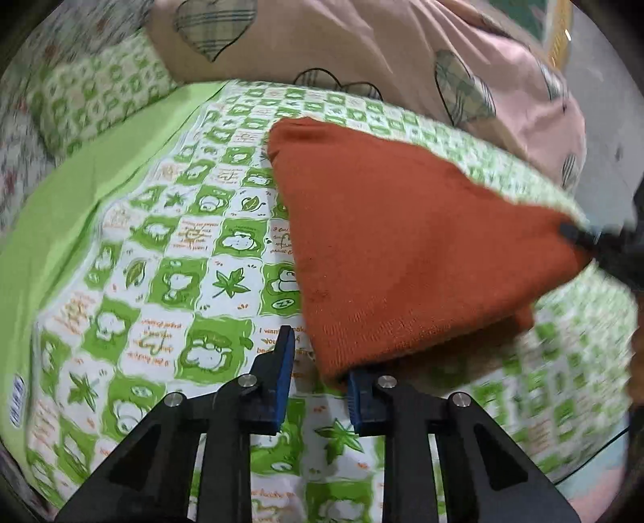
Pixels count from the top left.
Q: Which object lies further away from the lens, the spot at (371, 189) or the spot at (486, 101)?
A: The spot at (486, 101) is further.
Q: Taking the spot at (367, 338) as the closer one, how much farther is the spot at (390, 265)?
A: by 3 centimeters
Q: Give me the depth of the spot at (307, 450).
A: It's 10 centimeters away.
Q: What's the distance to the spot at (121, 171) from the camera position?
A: Close to 21 centimeters.
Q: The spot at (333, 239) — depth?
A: The depth is 15 centimeters.
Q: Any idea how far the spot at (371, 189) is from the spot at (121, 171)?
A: They're about 29 centimeters apart.
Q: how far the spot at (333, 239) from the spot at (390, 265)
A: That's roughly 4 centimeters.
